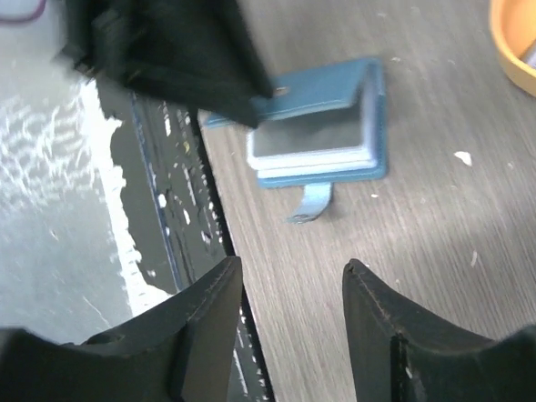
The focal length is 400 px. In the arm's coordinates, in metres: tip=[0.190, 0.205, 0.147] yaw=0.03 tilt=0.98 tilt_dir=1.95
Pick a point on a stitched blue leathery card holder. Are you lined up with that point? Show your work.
Stitched blue leathery card holder: pixel (317, 142)
Spot straight below the gripper: (382, 249)
Offset right in the picture: about -0.038 m
Offset up in the picture: about 0.073 m
Picture right, in the arm's axes = (cos(yaw), sin(yaw)) = (cos(0.03), sin(0.03)) = (1.000, 0.030)
Picture up, in the arm's axes = (-sin(yaw), cos(yaw)) = (-0.030, 1.000)
Move = offset right * picture right + offset up * picture up = -0.038 * (1.000, 0.030) + 0.073 * (-0.030, 1.000) = (-0.040, 0.072) m
New position = tip + move = (0.190, 0.205) + (-0.040, 0.072) = (0.150, 0.277) m
Length of the move = sqrt((-0.040)^2 + 0.072^2) = 0.082 m
Lined up (within 0.02 m)? 0.082 >= 0.02, so no
